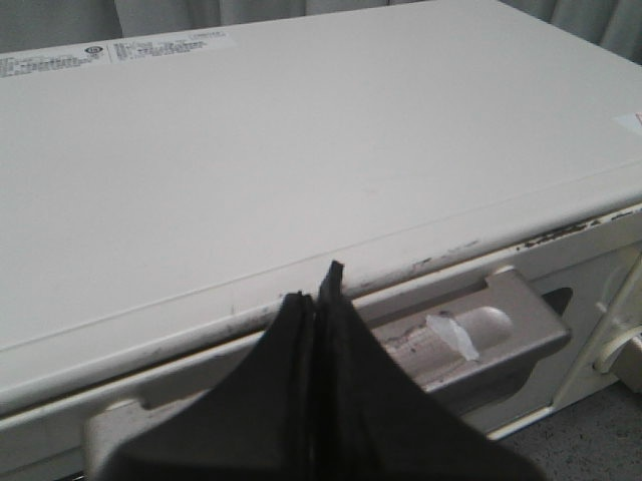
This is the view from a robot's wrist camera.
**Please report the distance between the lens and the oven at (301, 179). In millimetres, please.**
The oven at (301, 179) has a depth from the camera of 195 millimetres.

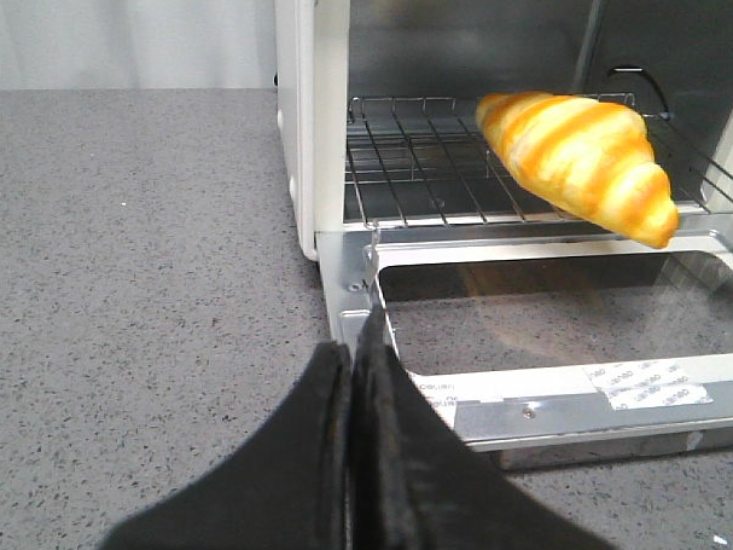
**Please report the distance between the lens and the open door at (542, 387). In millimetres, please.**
The open door at (542, 387) has a depth from the camera of 282 millimetres.

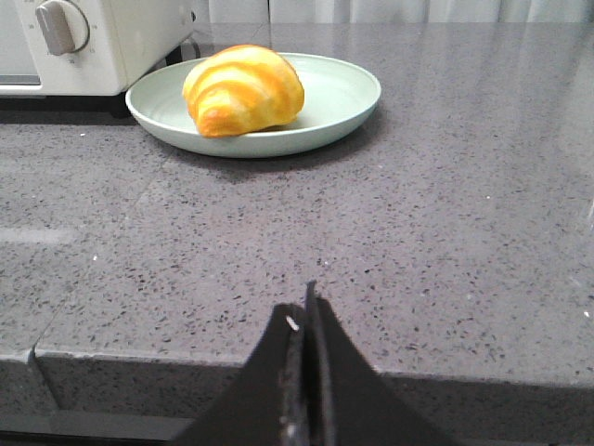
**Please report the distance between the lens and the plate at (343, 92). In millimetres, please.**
The plate at (343, 92) has a depth from the camera of 398 millimetres.

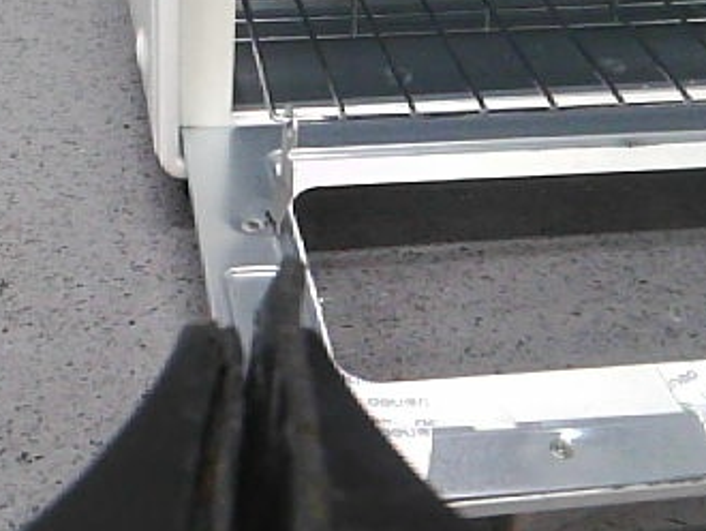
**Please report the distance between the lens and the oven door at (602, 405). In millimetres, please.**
The oven door at (602, 405) has a depth from the camera of 290 millimetres.

